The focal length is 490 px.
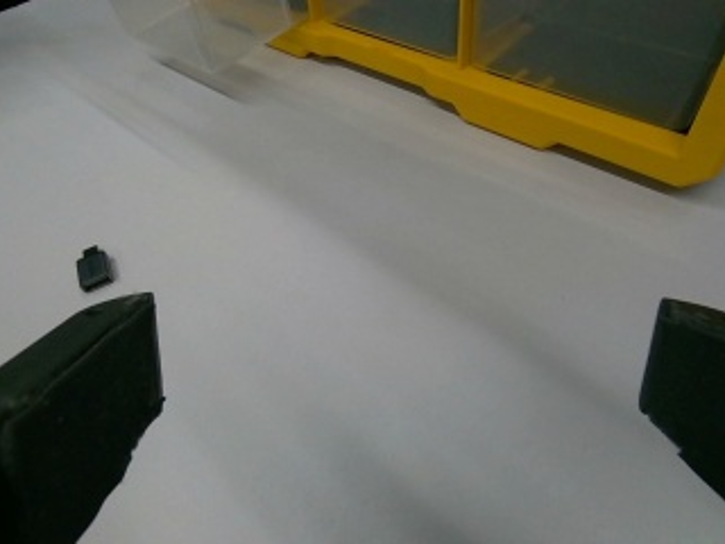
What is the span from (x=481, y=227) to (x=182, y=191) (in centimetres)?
16.4

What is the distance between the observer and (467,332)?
0.640 feet

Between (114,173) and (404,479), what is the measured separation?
0.24 metres

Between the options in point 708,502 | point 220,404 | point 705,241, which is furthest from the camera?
point 705,241

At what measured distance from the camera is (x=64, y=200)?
0.924ft

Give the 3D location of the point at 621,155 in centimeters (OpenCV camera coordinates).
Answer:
(12.1, -5.5, 23.2)

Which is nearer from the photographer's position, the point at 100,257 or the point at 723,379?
the point at 723,379

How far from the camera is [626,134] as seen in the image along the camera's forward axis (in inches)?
8.91

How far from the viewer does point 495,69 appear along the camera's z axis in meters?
0.27

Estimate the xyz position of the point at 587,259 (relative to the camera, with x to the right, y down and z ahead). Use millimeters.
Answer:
(96, -5, 211)

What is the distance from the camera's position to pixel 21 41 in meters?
0.44

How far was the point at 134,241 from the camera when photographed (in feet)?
0.83

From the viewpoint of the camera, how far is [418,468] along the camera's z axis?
0.541ft

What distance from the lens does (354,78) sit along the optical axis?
32.8 centimetres

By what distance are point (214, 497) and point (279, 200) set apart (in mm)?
147

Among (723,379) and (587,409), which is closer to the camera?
(723,379)

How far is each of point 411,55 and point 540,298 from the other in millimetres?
171
